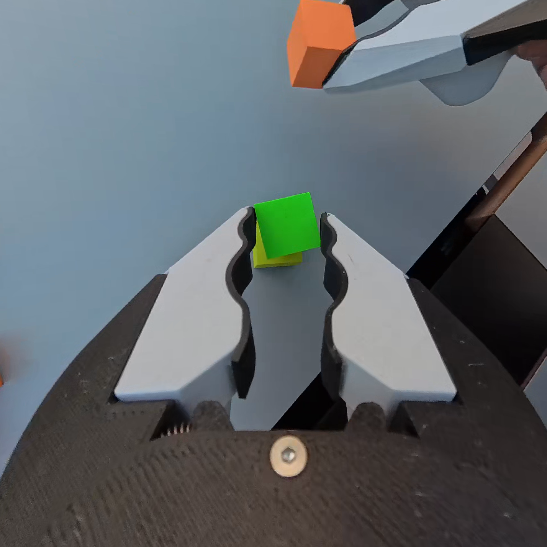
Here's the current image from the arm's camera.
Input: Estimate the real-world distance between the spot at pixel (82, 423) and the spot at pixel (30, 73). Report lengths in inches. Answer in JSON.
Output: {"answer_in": 8.4}
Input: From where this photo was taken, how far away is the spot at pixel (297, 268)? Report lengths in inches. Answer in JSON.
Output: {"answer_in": 7.7}
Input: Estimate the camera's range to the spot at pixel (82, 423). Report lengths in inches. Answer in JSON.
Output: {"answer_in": 2.5}
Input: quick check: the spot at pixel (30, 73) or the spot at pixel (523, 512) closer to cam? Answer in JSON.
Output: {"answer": "spot at pixel (523, 512)"}
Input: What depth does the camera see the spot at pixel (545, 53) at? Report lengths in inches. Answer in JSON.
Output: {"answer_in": 4.2}
